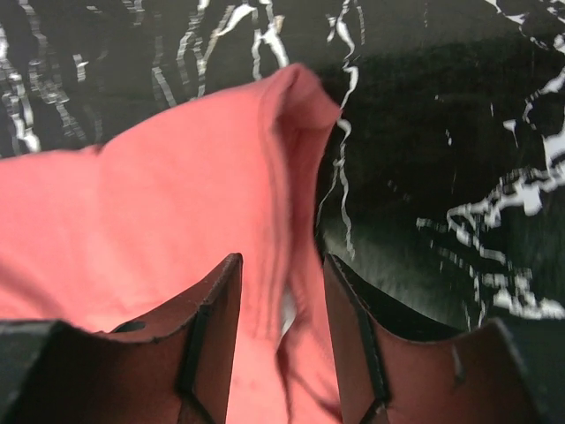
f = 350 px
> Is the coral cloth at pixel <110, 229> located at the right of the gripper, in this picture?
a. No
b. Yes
a.
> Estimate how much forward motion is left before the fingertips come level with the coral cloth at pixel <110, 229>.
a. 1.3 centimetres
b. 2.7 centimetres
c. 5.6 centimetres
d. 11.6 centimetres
c.
